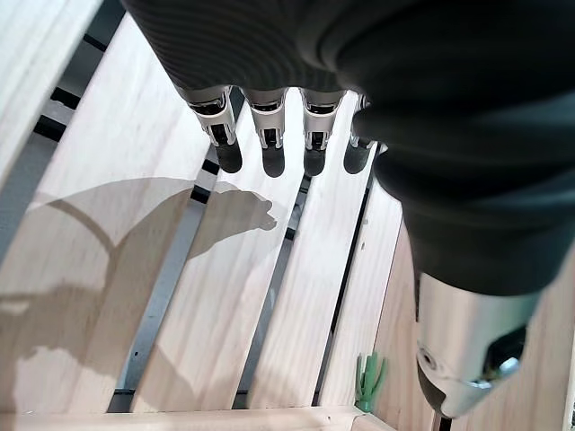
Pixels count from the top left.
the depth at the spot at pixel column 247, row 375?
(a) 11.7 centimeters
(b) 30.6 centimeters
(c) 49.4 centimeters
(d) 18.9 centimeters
(d)
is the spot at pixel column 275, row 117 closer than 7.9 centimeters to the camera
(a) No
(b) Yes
(a)
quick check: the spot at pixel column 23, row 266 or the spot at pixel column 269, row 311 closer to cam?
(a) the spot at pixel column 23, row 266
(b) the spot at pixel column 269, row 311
(a)
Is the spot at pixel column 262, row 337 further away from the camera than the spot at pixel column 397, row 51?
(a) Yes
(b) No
(a)
